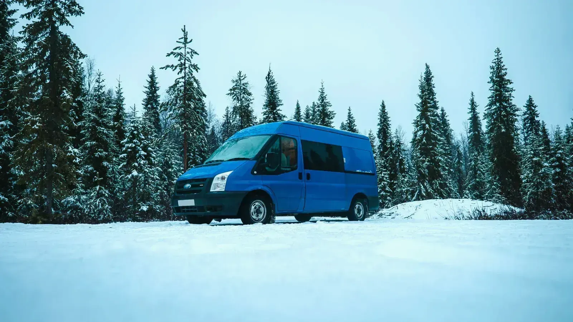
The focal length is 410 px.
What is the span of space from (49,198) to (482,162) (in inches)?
1955

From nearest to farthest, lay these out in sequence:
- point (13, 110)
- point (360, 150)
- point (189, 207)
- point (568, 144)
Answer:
point (189, 207)
point (360, 150)
point (13, 110)
point (568, 144)

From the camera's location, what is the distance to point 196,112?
84.2ft

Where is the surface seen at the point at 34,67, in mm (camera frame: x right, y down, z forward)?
(-11934, -4442, 19297)

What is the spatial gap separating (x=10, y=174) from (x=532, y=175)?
136 ft

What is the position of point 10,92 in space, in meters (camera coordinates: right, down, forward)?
(-15.33, -3.81, 22.58)

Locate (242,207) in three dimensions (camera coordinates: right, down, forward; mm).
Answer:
(-941, 987, 8656)

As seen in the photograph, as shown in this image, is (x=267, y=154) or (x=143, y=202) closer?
(x=267, y=154)

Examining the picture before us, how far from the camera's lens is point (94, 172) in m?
30.3

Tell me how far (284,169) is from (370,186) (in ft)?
13.9

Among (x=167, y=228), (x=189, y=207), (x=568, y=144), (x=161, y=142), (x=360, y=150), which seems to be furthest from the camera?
(x=568, y=144)

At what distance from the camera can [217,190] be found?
8.54 m

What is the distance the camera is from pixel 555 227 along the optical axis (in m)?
5.66

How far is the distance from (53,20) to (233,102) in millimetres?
16547

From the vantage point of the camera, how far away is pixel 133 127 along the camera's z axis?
3069 cm

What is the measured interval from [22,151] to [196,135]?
365 inches

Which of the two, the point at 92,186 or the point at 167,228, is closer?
the point at 167,228

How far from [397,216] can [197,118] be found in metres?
15.2

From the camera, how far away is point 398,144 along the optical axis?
51812 millimetres

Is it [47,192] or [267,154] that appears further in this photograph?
[47,192]

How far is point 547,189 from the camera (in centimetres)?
1302

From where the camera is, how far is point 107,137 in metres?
32.0

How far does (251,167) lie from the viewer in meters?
8.91
